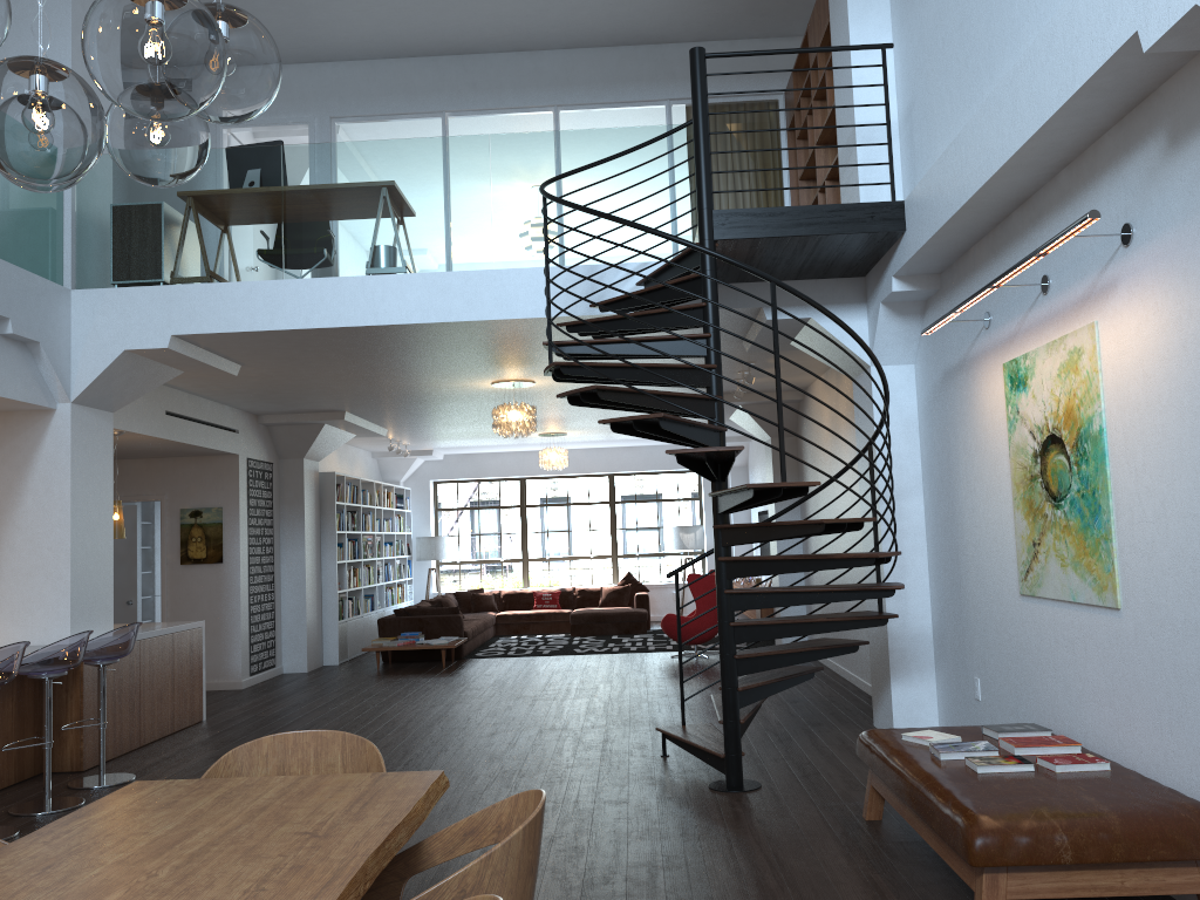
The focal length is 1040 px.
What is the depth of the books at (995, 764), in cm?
417.8
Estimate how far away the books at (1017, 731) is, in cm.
479.2
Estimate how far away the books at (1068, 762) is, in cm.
414.5
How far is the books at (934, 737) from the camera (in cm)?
476.3
